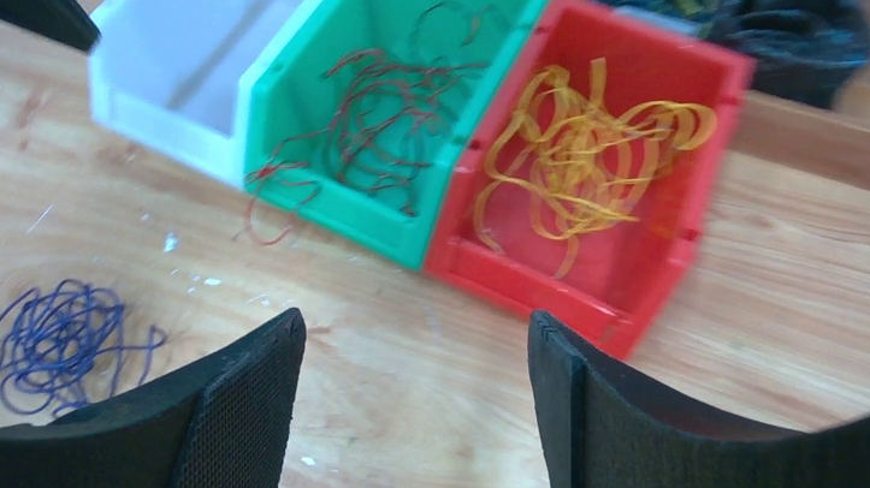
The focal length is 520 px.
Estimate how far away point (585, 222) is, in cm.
31.9
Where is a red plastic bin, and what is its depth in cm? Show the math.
Location: (664, 66)
Edges: (531, 310), (657, 29)
Apparent size = sqrt((657 - 531)^2 + (310 - 29)^2) = 308 px
True size: about 17.6 cm
Distance from the camera = focal length * true size / apparent size = 520 * 17.6 / 308 = 29.7 cm
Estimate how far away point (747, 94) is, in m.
0.315
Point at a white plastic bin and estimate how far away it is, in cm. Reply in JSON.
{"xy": [196, 24], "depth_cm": 36.9}
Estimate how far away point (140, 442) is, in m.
0.066
